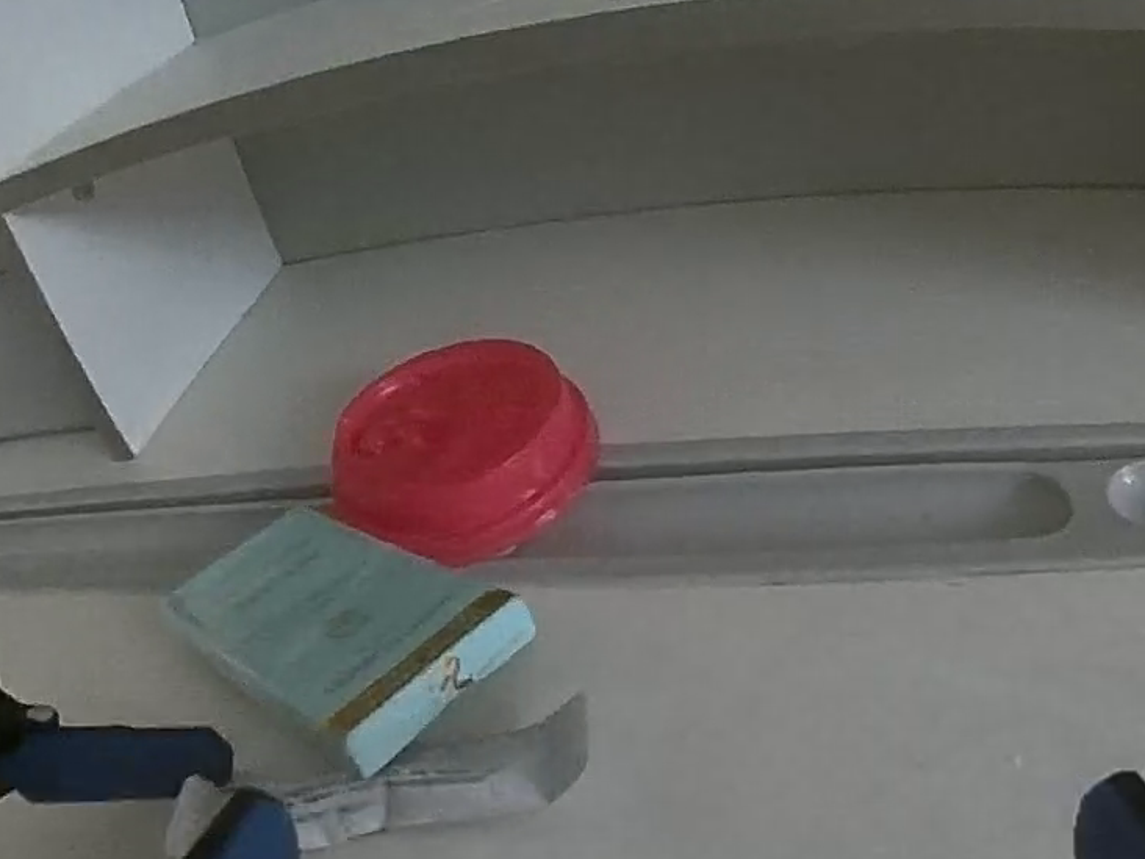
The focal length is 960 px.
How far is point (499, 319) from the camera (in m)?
0.341
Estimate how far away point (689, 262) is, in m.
0.349
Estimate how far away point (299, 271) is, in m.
0.421
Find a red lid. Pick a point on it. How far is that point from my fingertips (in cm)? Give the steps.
Where the fingertips would meet: pixel (697, 790), depth ≈ 12.9 cm
Red lid: pixel (507, 460), depth ≈ 25.0 cm
Forward = object depth - fingertip depth = 25.0 - 12.9 = 12.1 cm
Right of the fingertips ≈ -4.9 cm
Down from the fingertips ≈ -5.3 cm
Total distance = √(forward² + right² + down²) = √(12.1² + (-4.9)² + (-5.3)²) = 14.1 cm
